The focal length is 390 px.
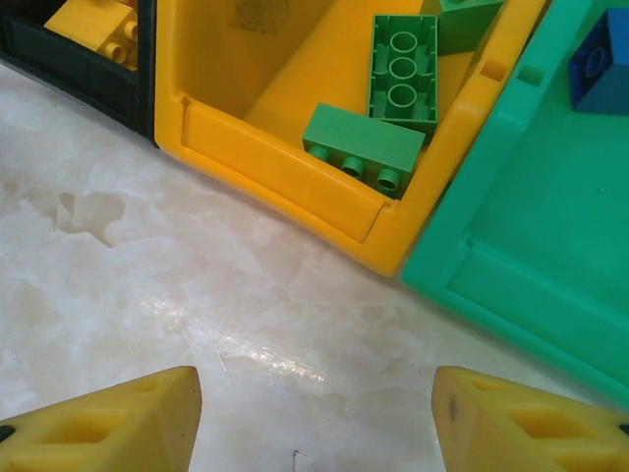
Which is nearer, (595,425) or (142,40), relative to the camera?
(595,425)

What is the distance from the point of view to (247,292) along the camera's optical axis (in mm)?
179

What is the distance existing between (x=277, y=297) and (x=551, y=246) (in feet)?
0.407

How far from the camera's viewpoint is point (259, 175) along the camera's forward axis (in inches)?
6.15

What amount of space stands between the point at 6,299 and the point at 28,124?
105mm

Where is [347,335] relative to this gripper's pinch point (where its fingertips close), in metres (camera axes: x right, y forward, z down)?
(0.014, 0.075, 0.006)

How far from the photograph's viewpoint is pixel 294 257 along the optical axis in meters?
0.183

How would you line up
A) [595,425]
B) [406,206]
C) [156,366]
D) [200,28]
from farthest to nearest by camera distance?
1. [156,366]
2. [200,28]
3. [406,206]
4. [595,425]

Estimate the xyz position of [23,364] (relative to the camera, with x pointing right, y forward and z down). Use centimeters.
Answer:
(-13.5, 17.7, 5.8)

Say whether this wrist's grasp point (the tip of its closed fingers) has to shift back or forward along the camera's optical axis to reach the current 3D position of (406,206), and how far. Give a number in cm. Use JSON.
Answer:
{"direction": "forward", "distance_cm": 3.6}

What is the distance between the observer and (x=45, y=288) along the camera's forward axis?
0.189 metres

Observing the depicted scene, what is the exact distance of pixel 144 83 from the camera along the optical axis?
16.0 cm

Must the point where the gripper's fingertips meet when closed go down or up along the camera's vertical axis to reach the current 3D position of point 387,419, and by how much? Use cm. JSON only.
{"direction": "down", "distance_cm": 3.7}

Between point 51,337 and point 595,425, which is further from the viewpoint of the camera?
point 51,337

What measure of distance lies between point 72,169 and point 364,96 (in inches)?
6.45

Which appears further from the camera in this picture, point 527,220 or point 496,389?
point 527,220

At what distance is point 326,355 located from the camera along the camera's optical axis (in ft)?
0.546

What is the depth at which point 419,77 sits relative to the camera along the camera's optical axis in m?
0.181

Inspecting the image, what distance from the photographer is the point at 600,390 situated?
0.128 meters

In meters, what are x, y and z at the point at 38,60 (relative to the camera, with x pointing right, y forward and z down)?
(-0.139, 0.193, -0.091)

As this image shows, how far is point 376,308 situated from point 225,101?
120 millimetres

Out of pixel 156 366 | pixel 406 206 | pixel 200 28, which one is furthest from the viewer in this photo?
pixel 156 366

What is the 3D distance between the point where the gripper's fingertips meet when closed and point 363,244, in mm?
63

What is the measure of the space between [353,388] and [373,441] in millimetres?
21

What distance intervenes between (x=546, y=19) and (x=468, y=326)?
115 millimetres

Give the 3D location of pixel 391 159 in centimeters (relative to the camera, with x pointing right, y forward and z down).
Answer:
(3.1, 15.5, -3.2)

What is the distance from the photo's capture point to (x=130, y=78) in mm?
168
